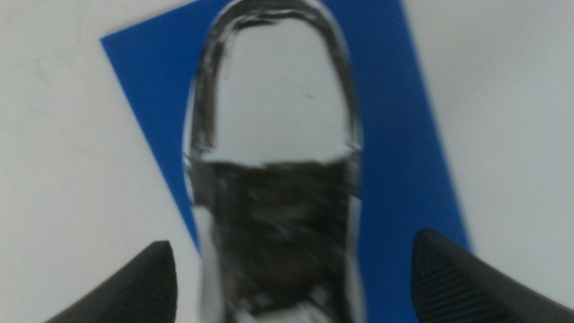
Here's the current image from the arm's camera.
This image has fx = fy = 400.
Q: What's the left-right and up-down distance between where the gripper is pointing and the shoe at pixel (268, 135)? Measure in cm.
A: 0.9 cm left, 4.1 cm up.
